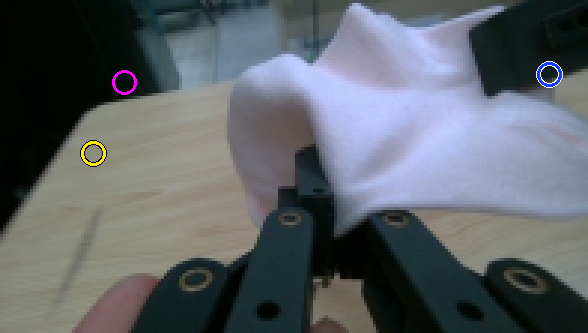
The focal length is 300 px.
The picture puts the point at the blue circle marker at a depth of 8.7 cm.
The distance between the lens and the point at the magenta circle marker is 114.7 cm.
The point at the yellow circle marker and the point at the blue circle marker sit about 35.2 cm from each other.
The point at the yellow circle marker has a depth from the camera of 30.3 cm.
